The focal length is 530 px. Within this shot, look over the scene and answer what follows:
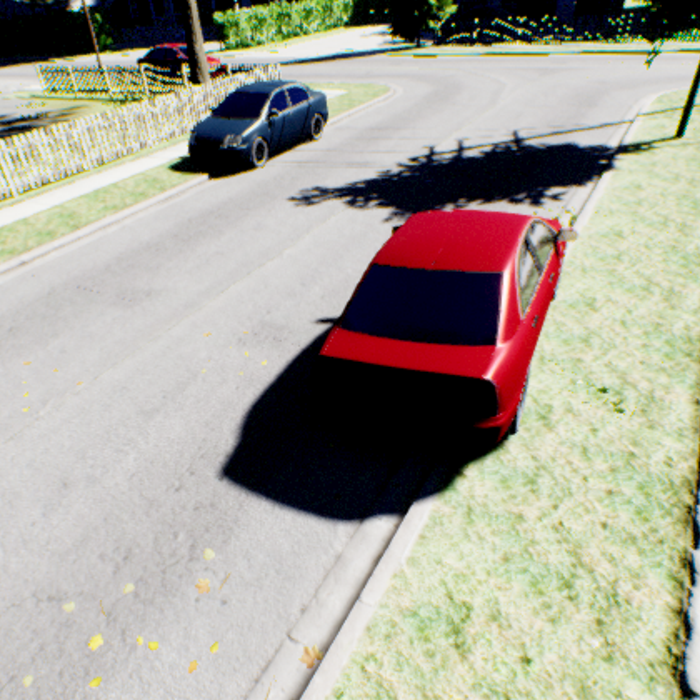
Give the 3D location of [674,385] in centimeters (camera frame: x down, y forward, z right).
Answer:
(43, 612, 348)

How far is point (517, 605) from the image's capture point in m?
3.87

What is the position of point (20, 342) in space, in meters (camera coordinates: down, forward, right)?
(-0.10, 7.45, -4.81)

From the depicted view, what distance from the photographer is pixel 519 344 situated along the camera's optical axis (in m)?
4.90

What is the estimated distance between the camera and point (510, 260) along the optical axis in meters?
5.26

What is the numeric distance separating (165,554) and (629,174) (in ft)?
40.2

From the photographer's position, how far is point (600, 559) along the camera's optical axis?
4.22 m

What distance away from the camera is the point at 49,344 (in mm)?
7387

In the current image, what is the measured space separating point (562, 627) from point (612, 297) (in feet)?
17.4

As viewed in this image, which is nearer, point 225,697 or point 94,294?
point 225,697

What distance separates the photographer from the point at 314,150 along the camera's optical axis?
1600 cm

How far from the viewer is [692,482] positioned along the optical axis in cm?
491

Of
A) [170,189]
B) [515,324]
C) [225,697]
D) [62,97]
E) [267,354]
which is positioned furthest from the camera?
[62,97]

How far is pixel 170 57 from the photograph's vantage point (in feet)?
93.0

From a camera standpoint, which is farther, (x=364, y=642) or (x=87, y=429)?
(x=87, y=429)

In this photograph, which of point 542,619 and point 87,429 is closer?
point 542,619

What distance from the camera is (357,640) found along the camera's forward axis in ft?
11.9

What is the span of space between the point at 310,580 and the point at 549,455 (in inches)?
102

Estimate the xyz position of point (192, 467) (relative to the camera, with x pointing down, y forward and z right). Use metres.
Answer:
(1.22, 5.26, -1.63)

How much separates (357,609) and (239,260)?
7.08m

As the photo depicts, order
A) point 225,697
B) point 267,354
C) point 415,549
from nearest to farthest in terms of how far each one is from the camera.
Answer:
point 225,697 < point 415,549 < point 267,354

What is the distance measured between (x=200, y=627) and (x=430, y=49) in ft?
120

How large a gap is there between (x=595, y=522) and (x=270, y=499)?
2.83m
